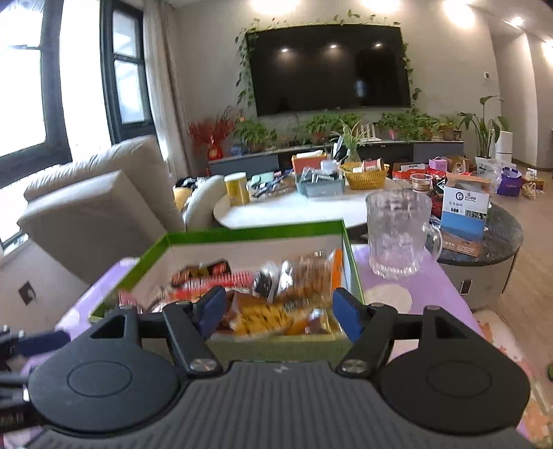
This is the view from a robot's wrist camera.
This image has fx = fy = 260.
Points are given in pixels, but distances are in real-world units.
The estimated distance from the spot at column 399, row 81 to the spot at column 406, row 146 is 0.69 meters.
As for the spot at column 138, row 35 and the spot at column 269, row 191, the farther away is the spot at column 138, row 35.
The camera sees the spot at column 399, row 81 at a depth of 2.09 meters.
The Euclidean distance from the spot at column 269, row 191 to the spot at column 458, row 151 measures 2.36 meters.
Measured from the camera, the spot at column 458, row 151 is 2.17 meters away.
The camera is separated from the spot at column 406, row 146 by 2.23 meters.
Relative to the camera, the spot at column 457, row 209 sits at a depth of 0.59 meters.
